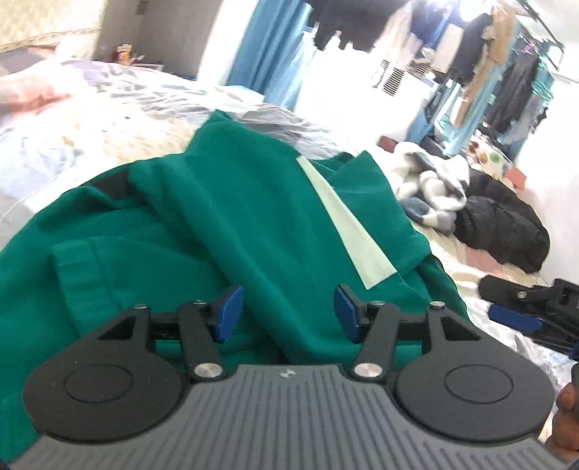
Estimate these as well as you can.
[INFO] the spot at (474, 265) range from camera: 0.49 m
[INFO] the spot at (364, 97) depth value: 2.02 m
[INFO] the spot at (261, 59) depth from viewpoint: 1.80 m
[INFO] the spot at (460, 39) camera range: 0.88 m
[INFO] sensor-to-spot at (415, 126) distance: 2.11 m
